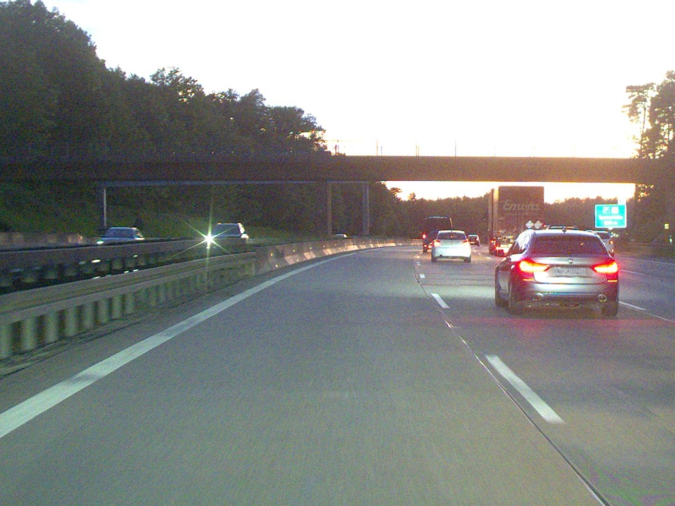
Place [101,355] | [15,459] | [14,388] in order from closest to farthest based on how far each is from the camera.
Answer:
[15,459] → [14,388] → [101,355]

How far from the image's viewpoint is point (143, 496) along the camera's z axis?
882 cm

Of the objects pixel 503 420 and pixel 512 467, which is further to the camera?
pixel 503 420

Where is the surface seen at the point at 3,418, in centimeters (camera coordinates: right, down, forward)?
(-249, 123, 1220)

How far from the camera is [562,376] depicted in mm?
16144

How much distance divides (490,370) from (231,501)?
26.5 feet

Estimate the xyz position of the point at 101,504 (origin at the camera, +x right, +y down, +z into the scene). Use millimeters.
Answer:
(-1246, 1320, 8627)

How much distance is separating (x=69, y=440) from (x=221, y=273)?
28.7 metres

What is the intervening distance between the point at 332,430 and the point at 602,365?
252 inches

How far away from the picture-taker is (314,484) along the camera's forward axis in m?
9.21

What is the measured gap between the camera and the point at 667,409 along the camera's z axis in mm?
13281

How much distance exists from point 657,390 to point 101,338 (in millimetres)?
8184

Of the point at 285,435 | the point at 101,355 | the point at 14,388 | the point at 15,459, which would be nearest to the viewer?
the point at 15,459

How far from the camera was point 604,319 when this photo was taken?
2583cm

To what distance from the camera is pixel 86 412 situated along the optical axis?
12613 millimetres

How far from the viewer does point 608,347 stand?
1986 centimetres

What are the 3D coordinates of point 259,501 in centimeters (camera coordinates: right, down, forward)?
(-42, 133, 877)

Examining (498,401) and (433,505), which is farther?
(498,401)

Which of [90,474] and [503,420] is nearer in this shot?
[90,474]

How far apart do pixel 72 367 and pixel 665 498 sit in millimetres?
8738

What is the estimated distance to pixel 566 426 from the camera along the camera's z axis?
12.0 meters

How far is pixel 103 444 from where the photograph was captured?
1085cm

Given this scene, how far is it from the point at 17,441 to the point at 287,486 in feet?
8.47
